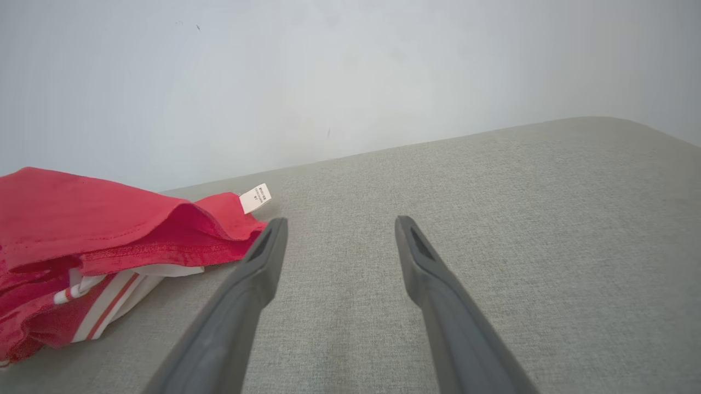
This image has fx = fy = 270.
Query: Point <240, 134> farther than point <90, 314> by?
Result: ~39.2 cm
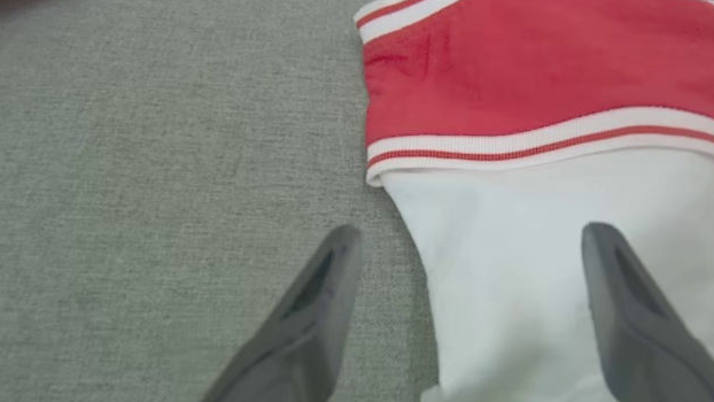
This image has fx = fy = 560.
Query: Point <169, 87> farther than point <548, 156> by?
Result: ~5.8 cm
